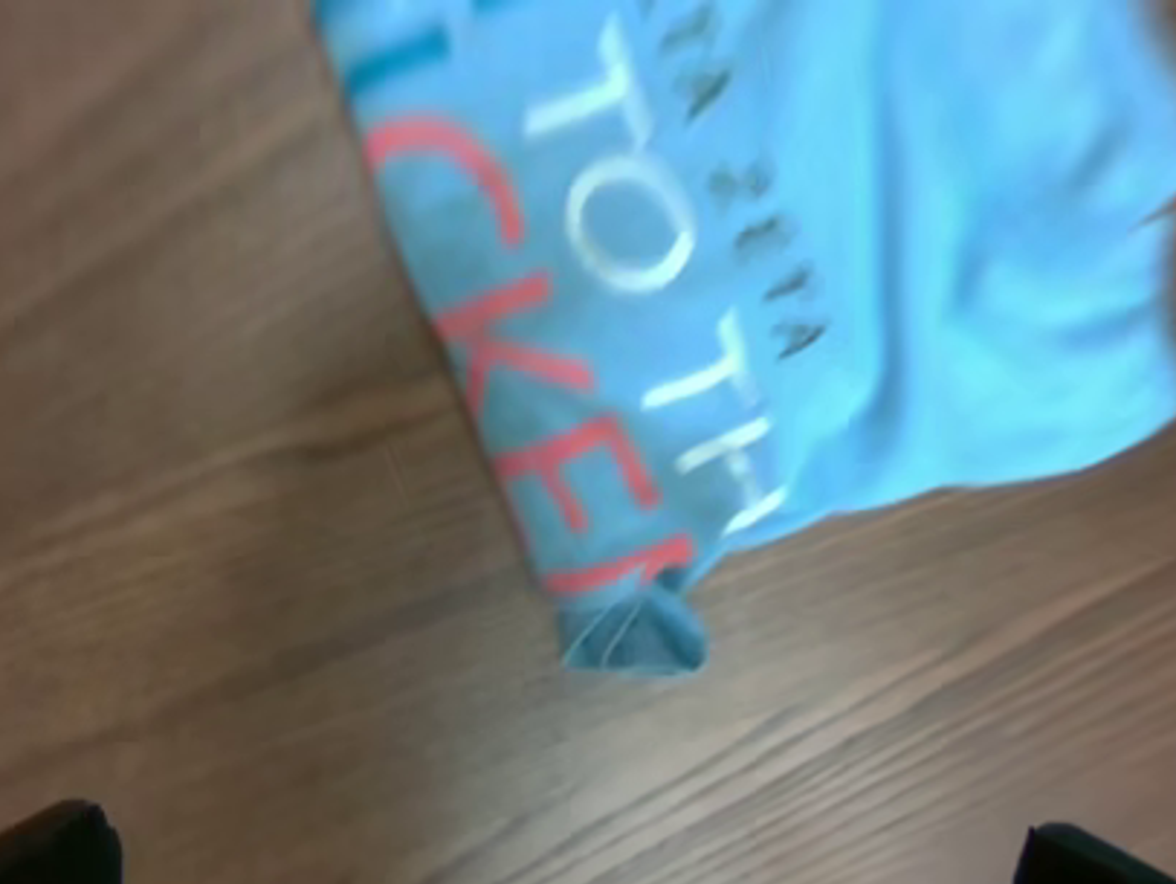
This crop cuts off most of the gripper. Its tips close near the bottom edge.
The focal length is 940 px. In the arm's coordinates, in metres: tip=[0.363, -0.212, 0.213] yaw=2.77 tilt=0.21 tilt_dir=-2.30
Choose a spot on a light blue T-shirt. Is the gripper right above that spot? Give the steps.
Light blue T-shirt: pixel (786, 221)
Going straight down, the gripper lands at: (526, 472)
Gap right in the picture ≈ 0.074 m
Gap up in the picture ≈ 0.071 m
Picture right, in the arm's axes = (cos(yaw), sin(yaw)) = (cos(2.77), sin(2.77)) = (-0.932, 0.363)
Picture up, in the arm's axes = (-sin(yaw), cos(yaw)) = (-0.363, -0.932)
Move = gap right · picture right + gap up · picture up = 0.074 · (-0.932, 0.363) + 0.071 · (-0.363, -0.932) = (-0.095, -0.039) m
New position = tip + move = (0.363, -0.212) + (-0.095, -0.039) = (0.268, -0.251) m
Length of the move = √((-0.095)² + (-0.039)²) = 0.103 m
Lined up (within 0.02 m)? 0.103 ≥ 0.02, so no
